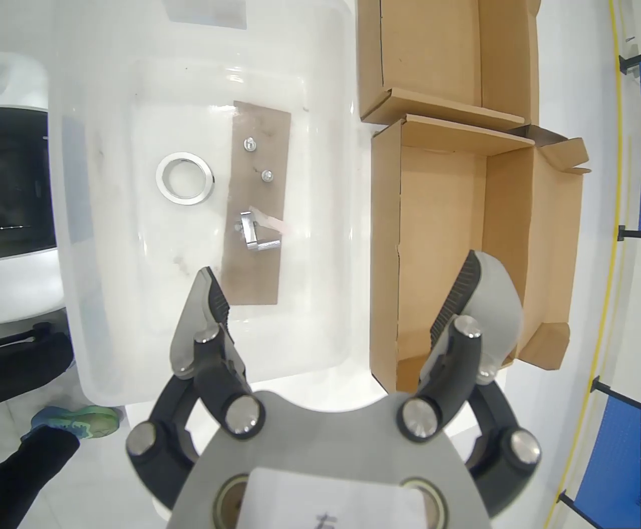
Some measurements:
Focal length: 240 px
How far off is the bracket near [249, 230] from the point at [308, 265], in mm?
83 millimetres
How distant is the brown card near [255, 281] from the point at [582, 216], in mm?
2493 millimetres
From this vantage point, how far off is the point at [288, 69], in mm?
254 millimetres
Which of the bracket near [249, 230] and the point at [582, 216] is the camera farther from?
the point at [582, 216]
The brown card near [255, 281] is how far from the camera, in mm?
269 millimetres
